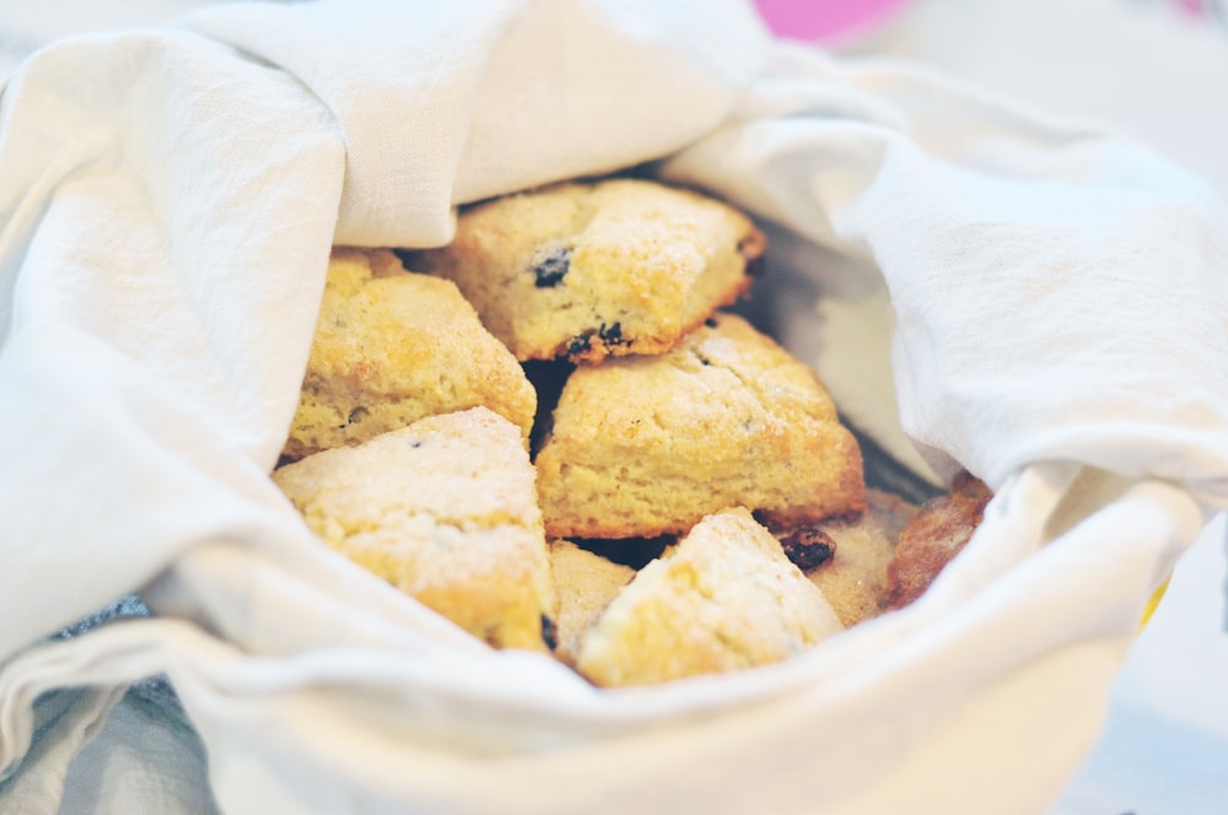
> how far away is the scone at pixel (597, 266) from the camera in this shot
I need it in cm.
35.6 centimeters.
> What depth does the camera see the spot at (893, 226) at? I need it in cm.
35.5 centimeters.
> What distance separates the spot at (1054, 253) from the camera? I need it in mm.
331 millimeters.
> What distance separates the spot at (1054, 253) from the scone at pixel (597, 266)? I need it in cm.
10.4 centimeters.
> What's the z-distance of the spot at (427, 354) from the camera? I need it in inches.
13.3 inches.
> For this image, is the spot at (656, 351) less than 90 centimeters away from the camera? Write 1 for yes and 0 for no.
1
